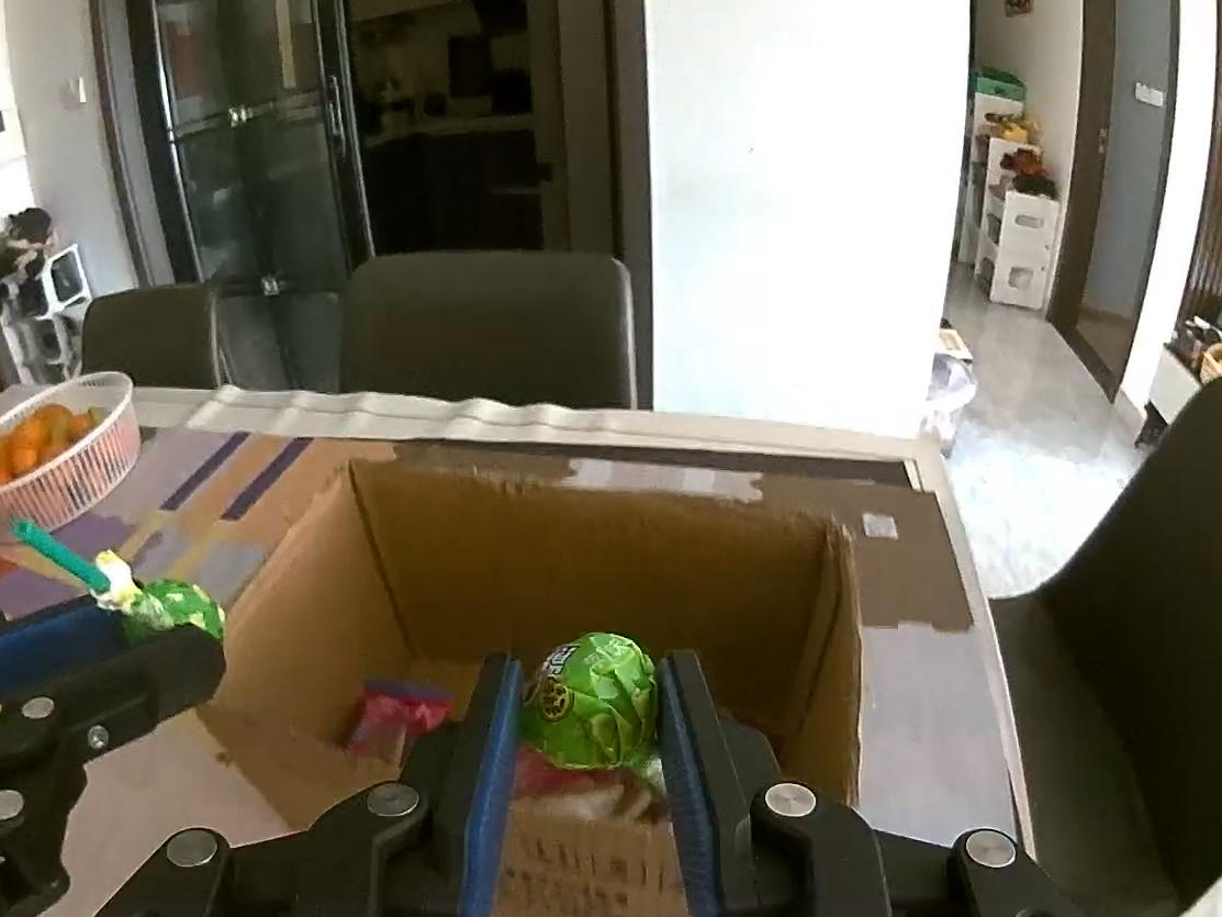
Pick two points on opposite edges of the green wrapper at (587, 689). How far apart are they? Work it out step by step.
Physical size ~ 2.3 cm
Edge pixels: (587, 635), (587, 769)
Size in pixels = 769 - 635 = 134 px
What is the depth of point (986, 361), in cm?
239.0
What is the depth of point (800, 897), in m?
0.060
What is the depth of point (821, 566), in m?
0.273
